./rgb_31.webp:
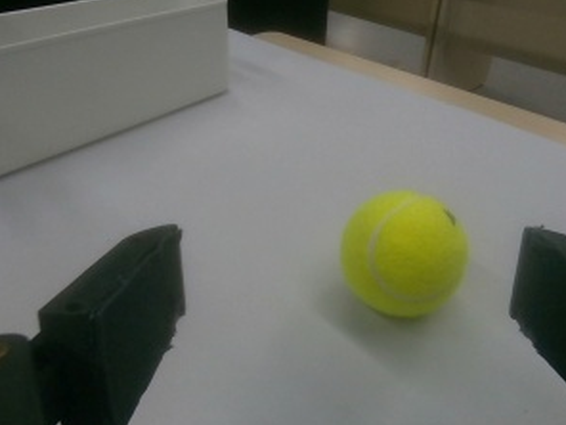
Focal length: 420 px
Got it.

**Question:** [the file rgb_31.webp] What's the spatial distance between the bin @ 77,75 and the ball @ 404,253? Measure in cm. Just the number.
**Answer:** 30.2

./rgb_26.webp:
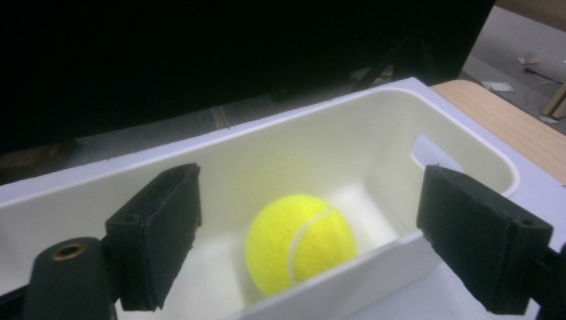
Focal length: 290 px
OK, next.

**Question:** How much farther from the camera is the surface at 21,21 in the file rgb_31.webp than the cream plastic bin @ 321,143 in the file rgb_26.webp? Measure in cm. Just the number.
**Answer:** 18.5

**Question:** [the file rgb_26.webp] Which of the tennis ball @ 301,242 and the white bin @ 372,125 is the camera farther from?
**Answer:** white bin

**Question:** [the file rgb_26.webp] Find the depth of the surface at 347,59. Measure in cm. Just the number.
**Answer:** 127.1

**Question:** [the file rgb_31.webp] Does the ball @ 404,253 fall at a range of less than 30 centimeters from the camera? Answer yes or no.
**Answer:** yes

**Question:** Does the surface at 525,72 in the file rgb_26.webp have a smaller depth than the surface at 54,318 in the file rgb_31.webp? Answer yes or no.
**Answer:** no

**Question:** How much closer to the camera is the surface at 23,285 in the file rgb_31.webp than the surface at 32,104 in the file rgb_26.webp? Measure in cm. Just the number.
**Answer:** 76.9

